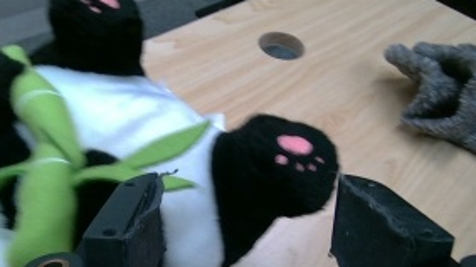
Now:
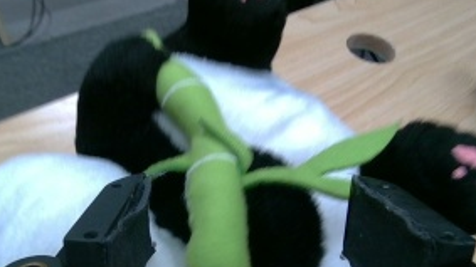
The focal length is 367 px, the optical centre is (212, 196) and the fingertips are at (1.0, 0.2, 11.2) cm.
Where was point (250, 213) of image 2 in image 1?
[80, 209]
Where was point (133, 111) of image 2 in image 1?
out of view
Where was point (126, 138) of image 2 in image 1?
out of view
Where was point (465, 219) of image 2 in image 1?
[294, 200]
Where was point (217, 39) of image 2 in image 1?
[79, 50]
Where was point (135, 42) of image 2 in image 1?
out of view
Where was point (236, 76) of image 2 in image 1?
[101, 83]
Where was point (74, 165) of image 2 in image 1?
out of view
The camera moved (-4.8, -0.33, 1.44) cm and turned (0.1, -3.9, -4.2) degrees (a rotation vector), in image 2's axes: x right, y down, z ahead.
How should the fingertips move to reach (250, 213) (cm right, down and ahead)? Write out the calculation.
In image 1: (80, 209)
Lens distortion: small
Corrected for the turn = (80, 209) rotated by (-0.1, 3.9, 4.2) degrees = (107, 201)
Parallax in x = 107 - 250 = -143 px
Pixels from centre = 107 - 212 = -105 px
Depth = (focal length * move right - pixels from centre * move ahead) / parallax = (367 * (-4.8) - (-105) * 1.44) / (-143) = (-1761.6 - (-151.2)) / (-143) = -1610.4 / (-143) = 11.3 cm
Right of the camera = (x - centre x) * depth / focal length = (250 - 212) * 11.3 / 367 = 1.2 cm
Down from the camera = (y - centre y) * depth / focal length = (213 - 196) * 11.3 / 367 = 0.5 cm
From the fingertips = (right, down, depth) - fingertips = (1.2, 0.5, 11.3) - (1.0, 0.2, 11.2) = (0.2, 0.3, 0.1) cm
Between the fingers? yes
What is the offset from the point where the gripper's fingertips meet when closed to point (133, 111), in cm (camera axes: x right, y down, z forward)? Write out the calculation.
In image 1: out of view, so can't triangulate
Estimated depth ≈ 14.5 cm
Right of the camera = (x - centre x) * depth / focal length = (133 - 212) * 14.5 / 367 = -3.1 cm
Down from the camera = (y - centre y) * depth / focal length = (111 - 196) * 14.5 / 367 = -3.4 cm
From the fingertips = (right, down, depth) - fingertips = (-3.1, -3.4, 14.5) - (1.0, 0.2, 11.2) = (-4.1, -3.6, 3.3) cm
Between the fingers? no
